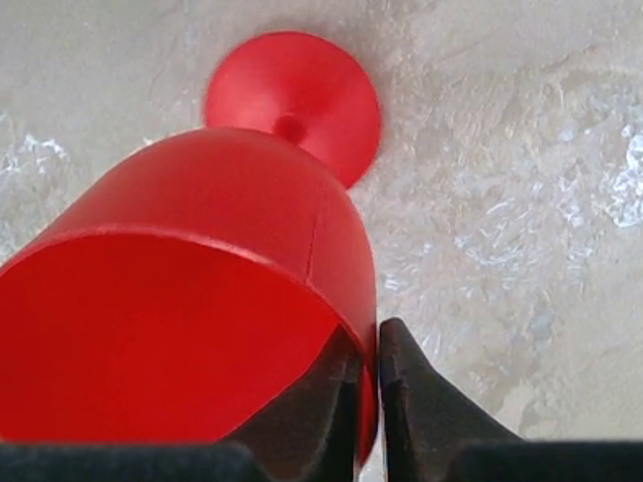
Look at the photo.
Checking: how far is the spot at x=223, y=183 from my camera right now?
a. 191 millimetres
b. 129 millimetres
b
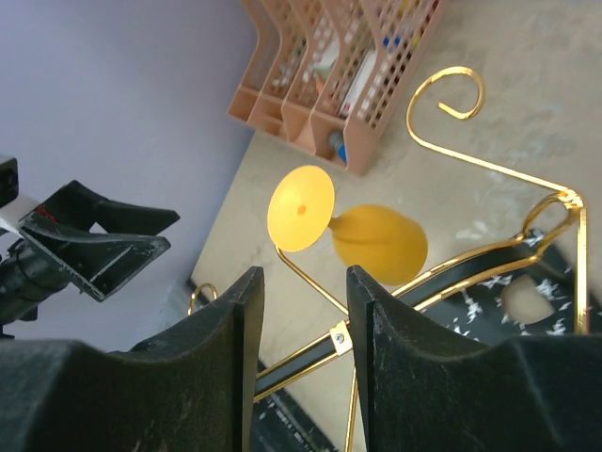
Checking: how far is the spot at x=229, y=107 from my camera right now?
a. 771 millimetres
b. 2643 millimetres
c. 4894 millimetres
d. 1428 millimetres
a
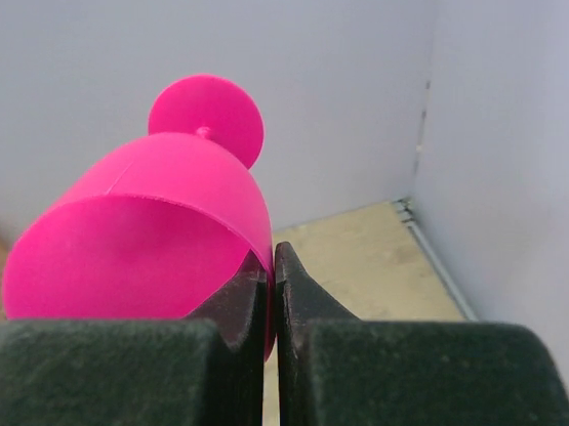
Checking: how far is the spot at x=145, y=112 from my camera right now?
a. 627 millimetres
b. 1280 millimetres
a
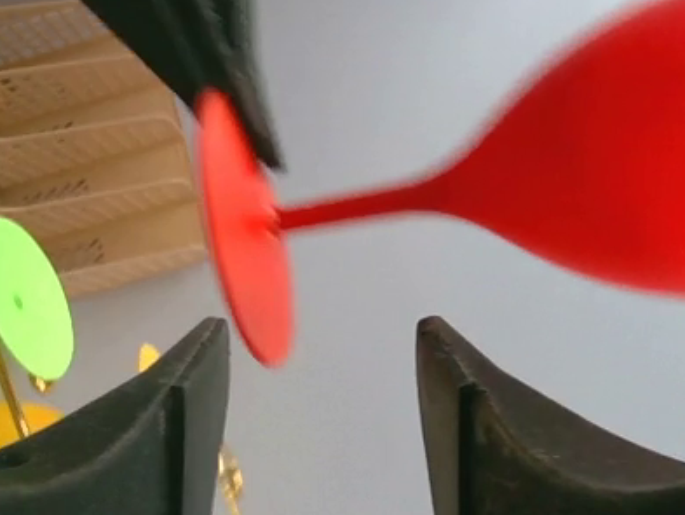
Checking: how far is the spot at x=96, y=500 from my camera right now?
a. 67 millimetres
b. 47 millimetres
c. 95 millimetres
a
